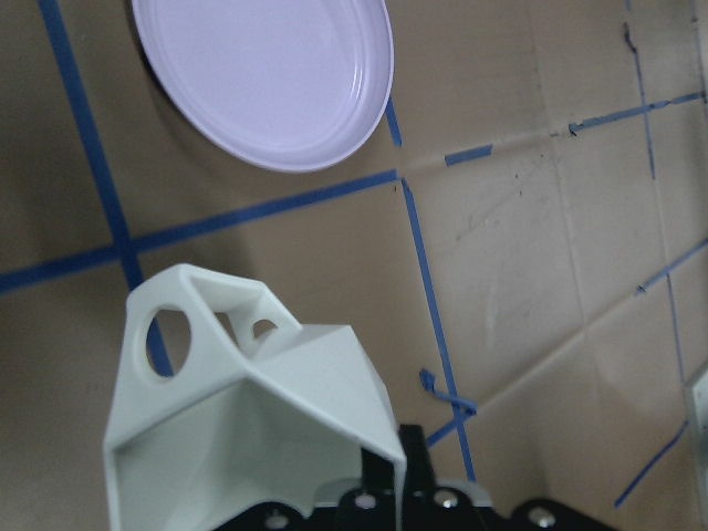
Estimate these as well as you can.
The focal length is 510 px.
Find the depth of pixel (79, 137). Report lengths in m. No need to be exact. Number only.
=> 0.29
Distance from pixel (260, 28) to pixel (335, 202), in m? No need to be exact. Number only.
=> 0.14
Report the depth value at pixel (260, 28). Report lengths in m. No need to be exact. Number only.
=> 0.36
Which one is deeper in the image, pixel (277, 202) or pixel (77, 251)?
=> pixel (277, 202)
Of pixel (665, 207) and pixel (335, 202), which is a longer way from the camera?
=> pixel (665, 207)
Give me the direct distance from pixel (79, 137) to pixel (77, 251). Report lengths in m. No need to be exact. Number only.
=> 0.07
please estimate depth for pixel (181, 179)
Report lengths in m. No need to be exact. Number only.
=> 0.33
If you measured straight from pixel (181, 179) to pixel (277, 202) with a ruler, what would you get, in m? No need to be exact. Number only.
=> 0.07
